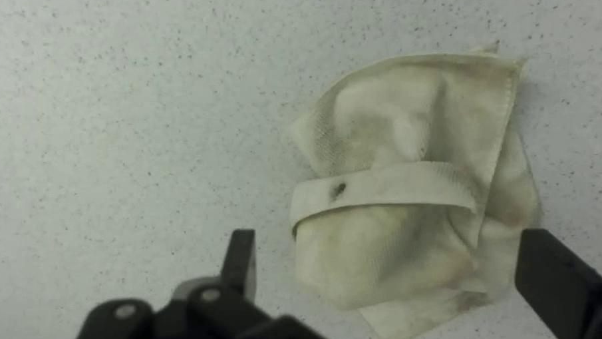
larger camera distance the spot at x=155, y=305 or the spot at x=283, y=140 - The spot at x=155, y=305
depth reading for the spot at x=345, y=289 - 0.318 m
the spot at x=459, y=287 range from camera - 0.350 m
the spot at x=358, y=49 distance from viewpoint - 0.306 m
